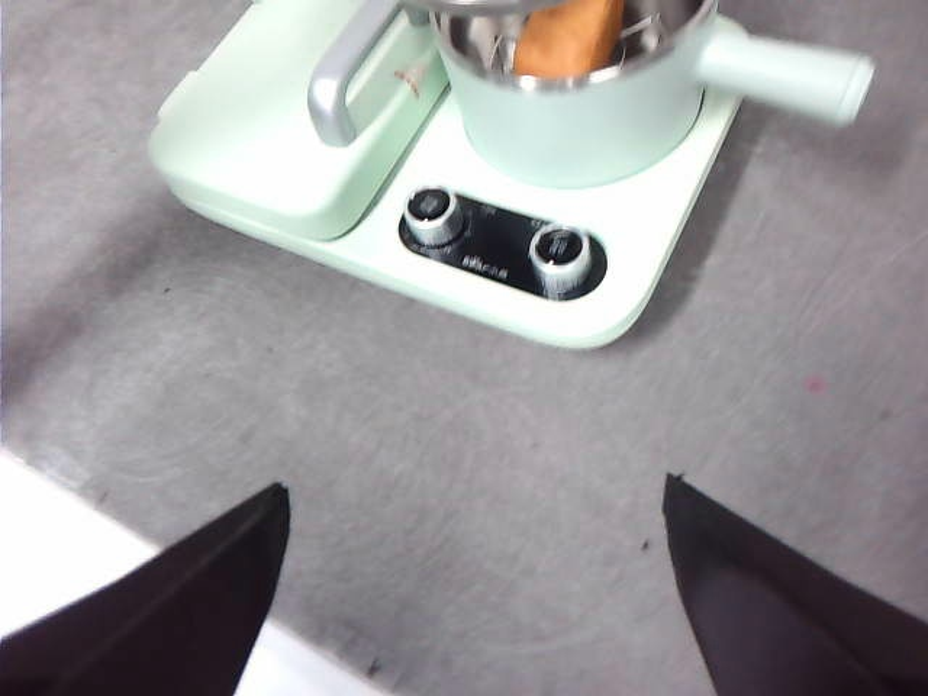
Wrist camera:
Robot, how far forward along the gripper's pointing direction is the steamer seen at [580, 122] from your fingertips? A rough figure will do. 263mm
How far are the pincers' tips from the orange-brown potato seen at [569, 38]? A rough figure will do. 310mm
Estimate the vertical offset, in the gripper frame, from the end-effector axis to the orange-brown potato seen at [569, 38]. 99mm up
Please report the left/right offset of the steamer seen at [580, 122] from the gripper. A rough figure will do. 55mm to the right
